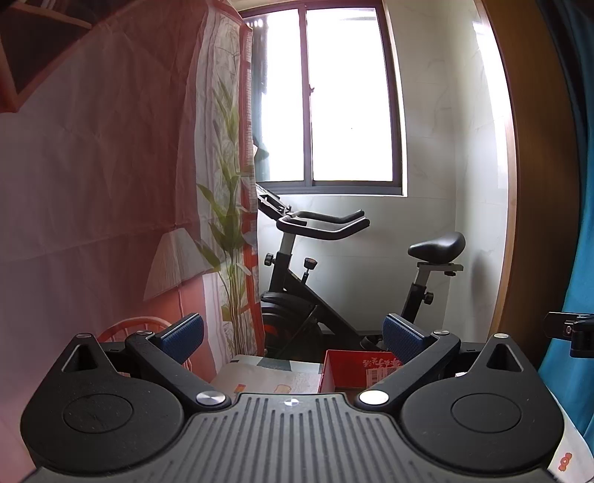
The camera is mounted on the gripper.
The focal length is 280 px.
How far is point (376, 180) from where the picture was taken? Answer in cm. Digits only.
139.6
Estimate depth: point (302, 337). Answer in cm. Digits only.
114.8
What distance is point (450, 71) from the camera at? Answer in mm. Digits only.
1007
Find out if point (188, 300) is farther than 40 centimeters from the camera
Yep.
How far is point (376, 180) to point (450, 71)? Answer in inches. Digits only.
29.0
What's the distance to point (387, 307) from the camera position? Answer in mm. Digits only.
1344
